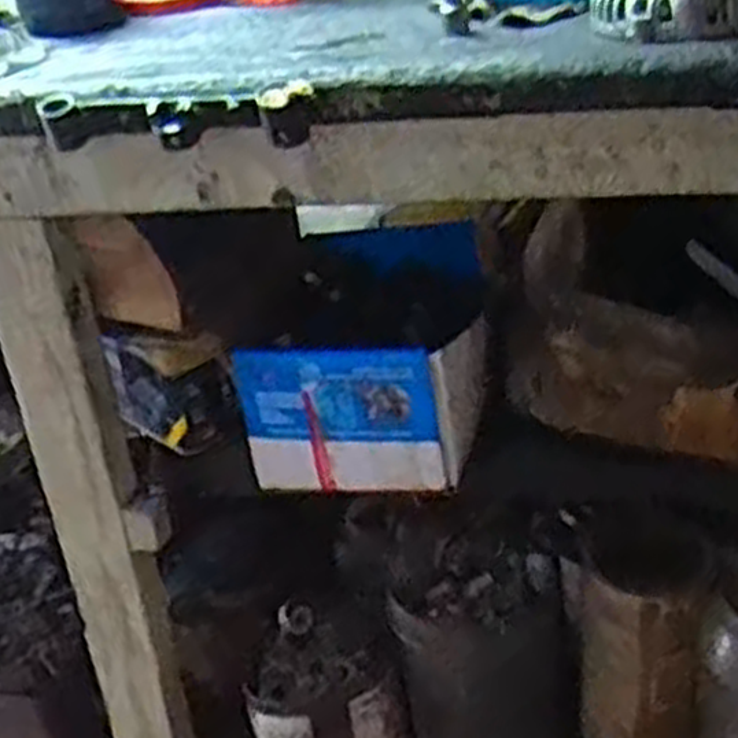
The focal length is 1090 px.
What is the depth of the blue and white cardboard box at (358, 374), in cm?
106.0
